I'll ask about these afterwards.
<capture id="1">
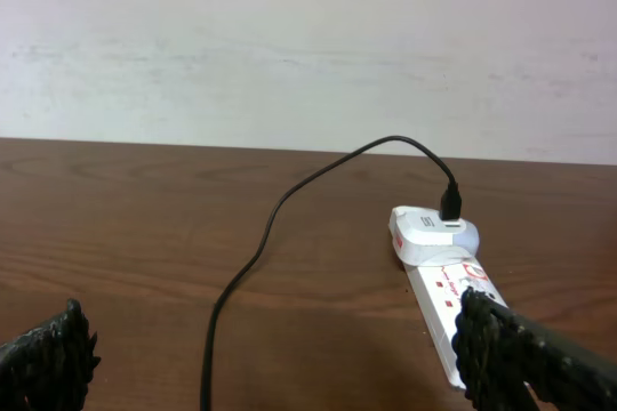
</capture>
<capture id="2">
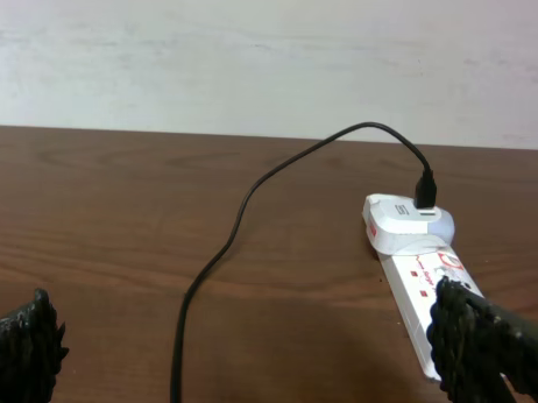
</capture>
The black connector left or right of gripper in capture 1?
right

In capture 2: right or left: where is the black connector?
right

